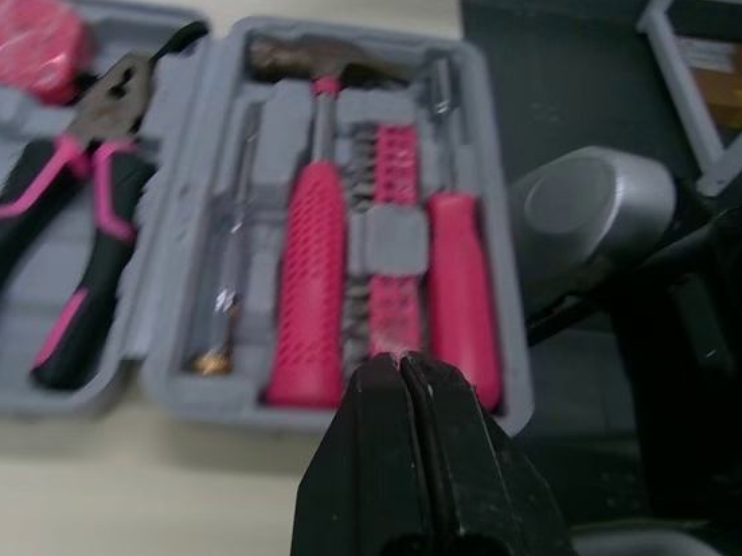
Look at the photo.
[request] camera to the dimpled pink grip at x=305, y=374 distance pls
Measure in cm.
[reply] Roughly 16.0 cm.
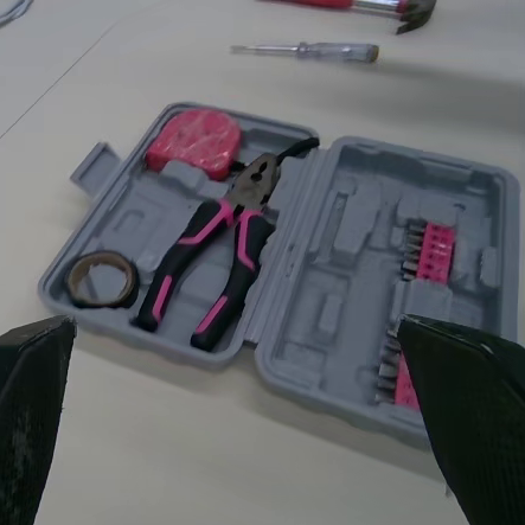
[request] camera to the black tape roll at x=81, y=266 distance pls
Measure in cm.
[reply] Roughly 27.1 cm.
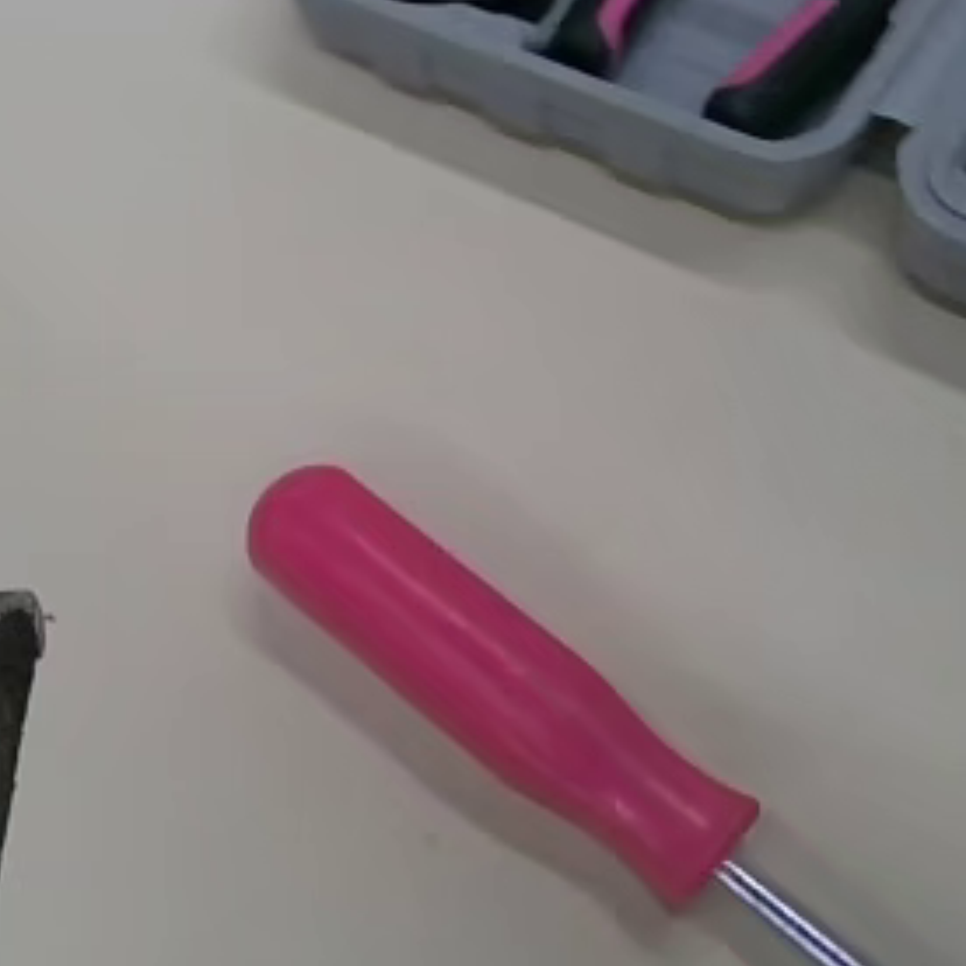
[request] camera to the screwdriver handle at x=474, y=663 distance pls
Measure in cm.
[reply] Roughly 19.5 cm.
